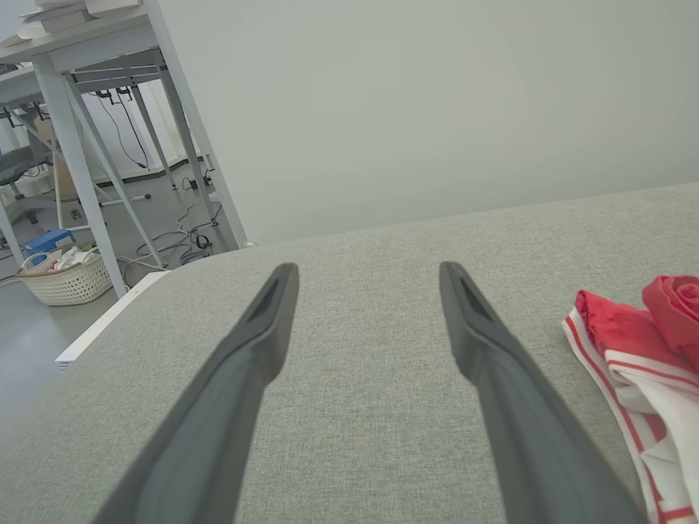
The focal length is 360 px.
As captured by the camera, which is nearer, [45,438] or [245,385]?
[245,385]

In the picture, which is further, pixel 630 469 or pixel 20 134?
pixel 20 134

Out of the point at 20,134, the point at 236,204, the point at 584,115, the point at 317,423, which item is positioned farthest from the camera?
the point at 20,134

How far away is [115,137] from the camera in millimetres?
2541

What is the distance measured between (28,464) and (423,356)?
12.88 inches

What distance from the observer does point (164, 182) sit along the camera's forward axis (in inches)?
111.90

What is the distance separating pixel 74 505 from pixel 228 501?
27.2cm

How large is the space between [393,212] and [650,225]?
1.502 ft

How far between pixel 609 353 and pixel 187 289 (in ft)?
1.490

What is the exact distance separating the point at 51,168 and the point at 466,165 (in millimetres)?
2896

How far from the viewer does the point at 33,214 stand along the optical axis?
8.420 ft

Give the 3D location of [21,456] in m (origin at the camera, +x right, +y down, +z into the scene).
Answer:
(-0.271, 0.162, 0.287)

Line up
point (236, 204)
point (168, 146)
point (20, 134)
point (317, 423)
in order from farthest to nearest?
point (168, 146), point (20, 134), point (236, 204), point (317, 423)

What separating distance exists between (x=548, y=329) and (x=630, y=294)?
81mm

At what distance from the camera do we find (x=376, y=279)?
380 mm

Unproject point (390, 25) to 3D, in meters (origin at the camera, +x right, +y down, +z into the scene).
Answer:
(0.069, -0.396, 0.571)

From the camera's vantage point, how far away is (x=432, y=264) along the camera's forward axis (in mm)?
383

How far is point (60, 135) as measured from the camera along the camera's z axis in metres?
0.965

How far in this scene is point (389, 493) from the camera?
0.208m

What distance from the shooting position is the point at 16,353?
4.237 ft

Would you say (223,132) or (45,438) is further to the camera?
(223,132)

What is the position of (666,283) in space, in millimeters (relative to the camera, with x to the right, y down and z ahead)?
(186, 13, 201)

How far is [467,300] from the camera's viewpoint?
0.088 meters
